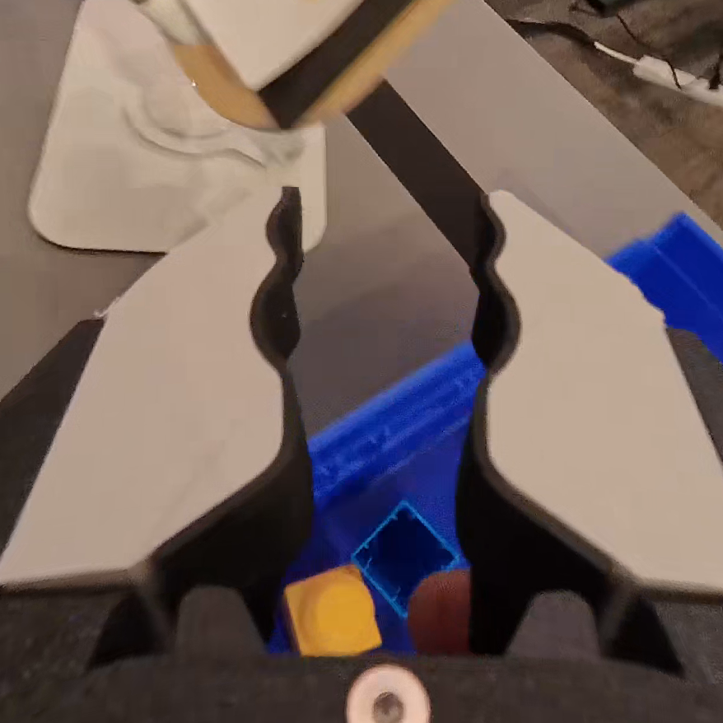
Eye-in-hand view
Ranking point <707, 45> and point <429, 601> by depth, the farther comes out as point <707, 45>.
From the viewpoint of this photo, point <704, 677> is six centimetres away.
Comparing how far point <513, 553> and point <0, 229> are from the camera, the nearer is point <513, 553>.
